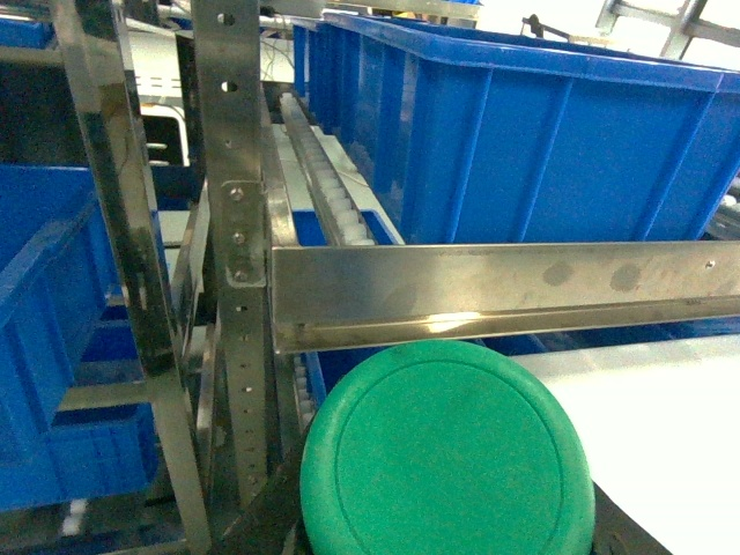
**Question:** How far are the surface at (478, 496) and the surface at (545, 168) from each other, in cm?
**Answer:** 34.5

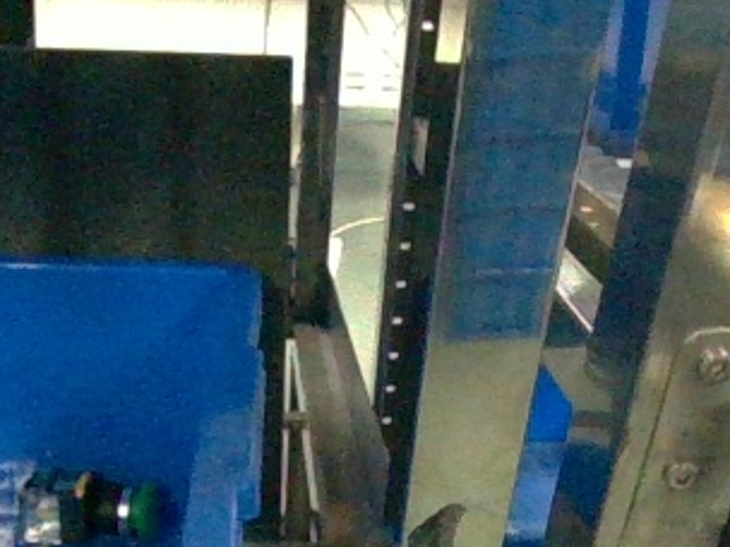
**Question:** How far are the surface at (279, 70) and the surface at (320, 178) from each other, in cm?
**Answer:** 43.7

